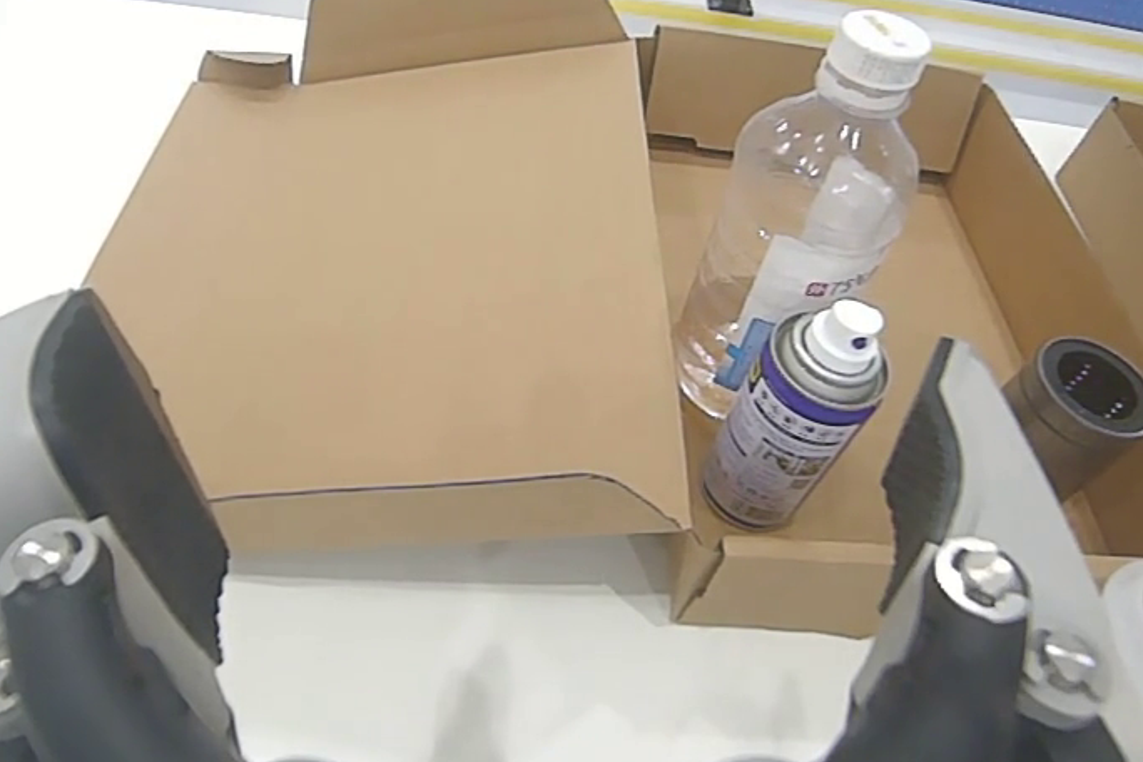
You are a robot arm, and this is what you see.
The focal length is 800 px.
**Teleop here, how wide is the spray can so I can set the jaws? Reply in plain English.**
The breadth of the spray can is about 0.041 m.

**Which one is more in the foreground, the black cylinder or the spray can? Reply in plain English.**
Depth-wise, of the black cylinder and the spray can, the nearer is the spray can.

